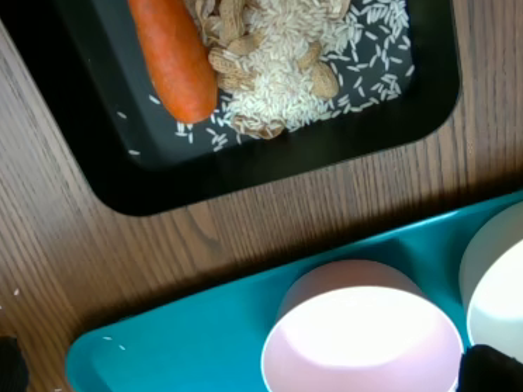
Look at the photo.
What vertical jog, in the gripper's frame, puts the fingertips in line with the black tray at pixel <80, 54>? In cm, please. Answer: up by 3.6cm
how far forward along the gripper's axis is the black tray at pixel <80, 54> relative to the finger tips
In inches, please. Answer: 7.1in
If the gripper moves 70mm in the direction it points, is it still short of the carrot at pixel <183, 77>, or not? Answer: yes
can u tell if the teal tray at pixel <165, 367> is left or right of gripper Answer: left
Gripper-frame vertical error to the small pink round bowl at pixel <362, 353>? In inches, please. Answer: down by 6.6in
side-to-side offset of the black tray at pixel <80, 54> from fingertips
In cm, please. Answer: left by 8.6cm
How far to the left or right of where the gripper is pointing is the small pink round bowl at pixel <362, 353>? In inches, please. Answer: right by 3.3in
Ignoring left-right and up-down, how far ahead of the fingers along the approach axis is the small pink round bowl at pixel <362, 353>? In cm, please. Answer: 17.2cm
